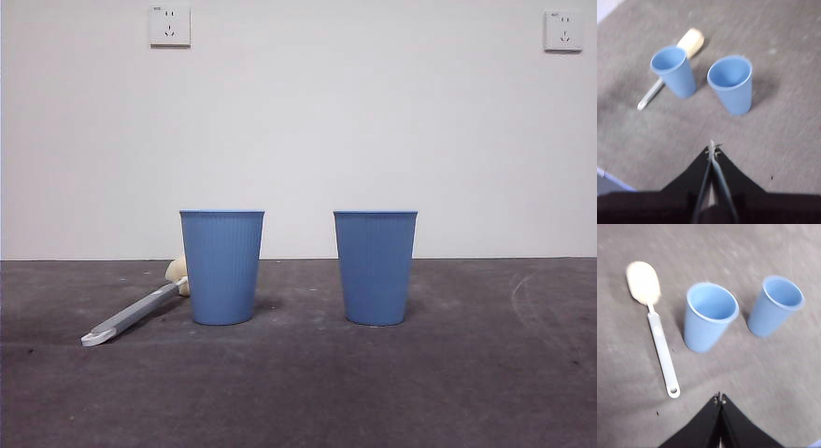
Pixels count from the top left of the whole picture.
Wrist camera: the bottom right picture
Please say whether the brush near (659,342) lies to the right of the robot's hand.
no

remaining gripper advance to the brush near (659,342)?
29.1 cm

